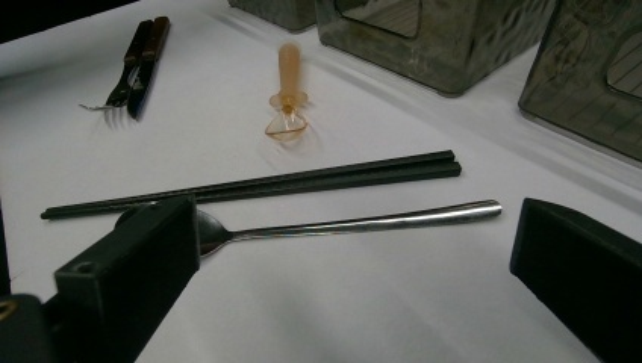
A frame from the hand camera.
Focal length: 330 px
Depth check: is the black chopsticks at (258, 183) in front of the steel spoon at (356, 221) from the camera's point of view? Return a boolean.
false

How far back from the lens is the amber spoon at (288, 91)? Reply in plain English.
24.6 centimeters, roughly.

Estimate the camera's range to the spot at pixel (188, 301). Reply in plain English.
It's about 14.9 centimeters away.

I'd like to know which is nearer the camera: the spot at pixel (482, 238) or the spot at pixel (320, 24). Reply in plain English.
That's the spot at pixel (482, 238).

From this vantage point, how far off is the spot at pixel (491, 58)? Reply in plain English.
Estimated at 22.2 centimeters.

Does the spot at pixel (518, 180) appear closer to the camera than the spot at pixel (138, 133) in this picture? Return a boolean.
true

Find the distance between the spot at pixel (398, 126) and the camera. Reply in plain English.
Somewhere near 21.1 centimeters.

